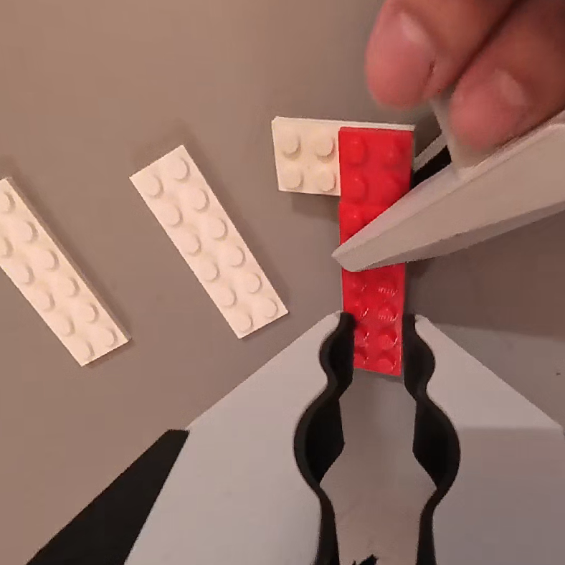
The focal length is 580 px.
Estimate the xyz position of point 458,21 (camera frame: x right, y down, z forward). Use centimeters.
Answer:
(2.7, -3.6, 8.8)

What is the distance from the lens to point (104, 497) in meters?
0.08

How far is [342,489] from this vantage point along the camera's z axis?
0.18 meters

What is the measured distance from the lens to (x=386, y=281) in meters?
0.14

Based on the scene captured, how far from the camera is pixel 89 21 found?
151 mm

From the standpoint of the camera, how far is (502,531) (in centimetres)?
6.9

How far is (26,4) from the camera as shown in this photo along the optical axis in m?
0.15

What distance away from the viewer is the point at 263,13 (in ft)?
0.48

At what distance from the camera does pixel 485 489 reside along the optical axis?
0.251 feet

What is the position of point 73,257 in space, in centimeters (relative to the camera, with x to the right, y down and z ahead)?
(-5.2, -0.4, 16.6)

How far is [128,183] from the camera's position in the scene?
0.523 feet
